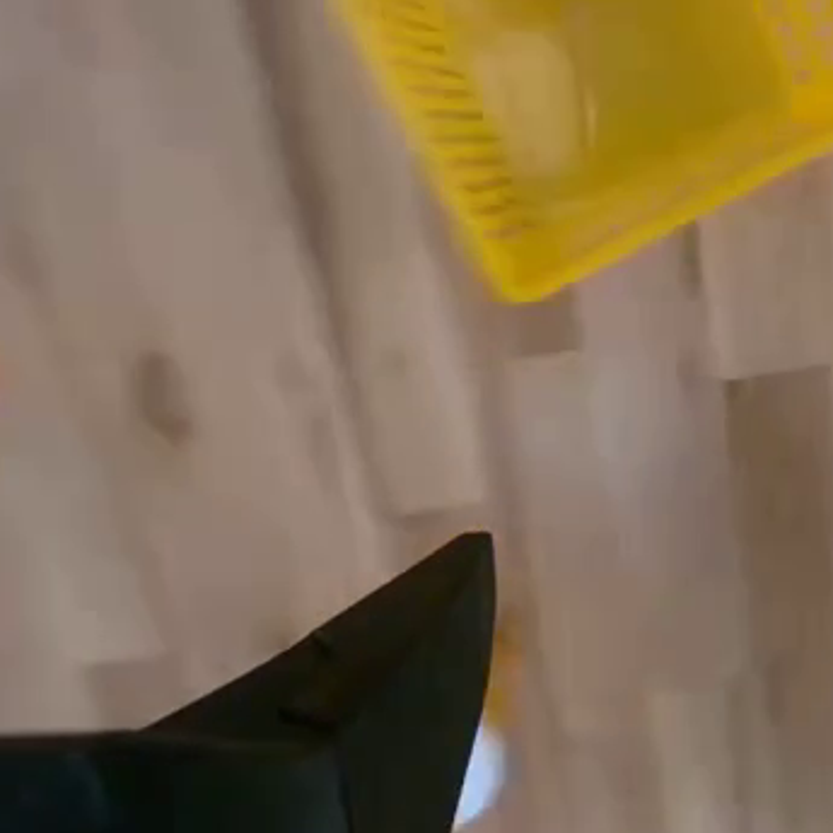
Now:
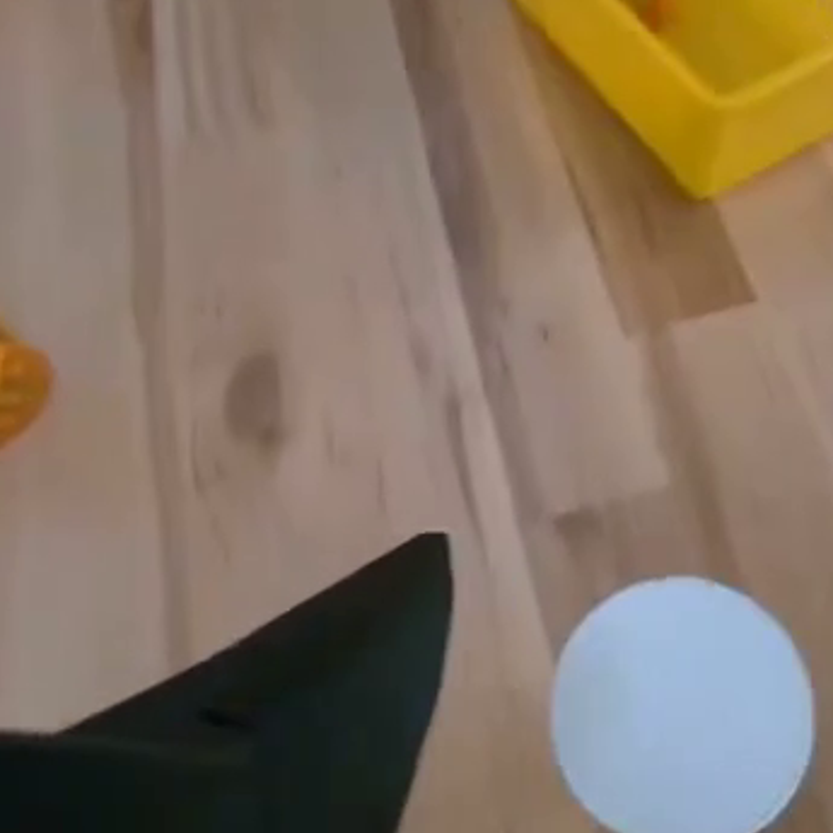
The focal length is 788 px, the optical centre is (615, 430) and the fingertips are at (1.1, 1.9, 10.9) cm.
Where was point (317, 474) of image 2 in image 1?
[218, 460]
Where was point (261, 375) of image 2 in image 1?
[156, 373]
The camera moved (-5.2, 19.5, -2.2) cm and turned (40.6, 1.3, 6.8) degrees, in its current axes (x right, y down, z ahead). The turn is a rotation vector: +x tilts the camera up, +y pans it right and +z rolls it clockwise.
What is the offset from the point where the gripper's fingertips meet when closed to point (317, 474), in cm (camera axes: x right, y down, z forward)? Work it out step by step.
Match in image 1: (218, 460)
Lens distortion: small
Without the rotation = (218, 460) rotated by (-40.6, -1.3, -6.8) degrees = (82, 1247)
Shift in y = 1247 - 474 = 773 px
Pixels from centre = 1247 - 430 = 817 px
Depth = (focal length · move down - pixels from centre · move ahead) / shift = (788 · 19.5 - 817 · (-2.2)) / 773 = (15366 - (-1797.4)) / 773 = 17163.4 / 773 = 22.2 cm
Right of the camera = (x - centre x) · depth / focal length = (317 - 615) · 22.2 / 788 = -8.4 cm
Down from the camera = (y - centre y) · depth / focal length = (474 - 430) · 22.2 / 788 = 1.2 cm
Offset = (right, down, depth) - fingertips = (-8.4, 1.2, 22.2) - (1.1, 1.9, 10.9) = (-9.5, -0.7, 11.3) cm
Would closing now pinch that exact spot? no
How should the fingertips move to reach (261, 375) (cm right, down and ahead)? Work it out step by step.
Match in image 1: (156, 373)
Lens distortion: small
Without the rotation = (156, 373) rotated by (-40.6, -1.3, -6.8) degrees = (35, 1100)
Shift in y = 1100 - 375 = 725 px
Pixels from centre = 1100 - 430 = 670 px
Depth = (focal length · move down - pixels from centre · move ahead) / shift = (788 · 19.5 - 670 · (-2.2)) / 725 = (15366 - (-1474)) / 725 = 16840 / 725 = 23.2 cm
Right of the camera = (x - centre x) · depth / focal length = (261 - 615) · 23.2 / 788 = -10.4 cm
Down from the camera = (y - centre y) · depth / focal length = (375 - 430) · 23.2 / 788 = -1.6 cm
Offset = (right, down, depth) - fingertips = (-10.4, -1.6, 23.2) - (1.1, 1.9, 10.9) = (-11.5, -3.5, 12.3) cm
Would closing now pinch that exact spot? no
